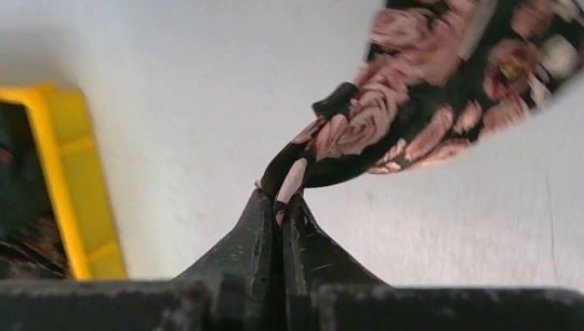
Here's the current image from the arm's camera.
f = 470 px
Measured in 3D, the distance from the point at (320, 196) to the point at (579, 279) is 16.9 centimeters.
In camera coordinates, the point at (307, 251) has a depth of 9.3 centimeters.
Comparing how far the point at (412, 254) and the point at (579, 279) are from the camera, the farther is the point at (412, 254).
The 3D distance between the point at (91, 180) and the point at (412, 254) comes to 33.8 centimeters.
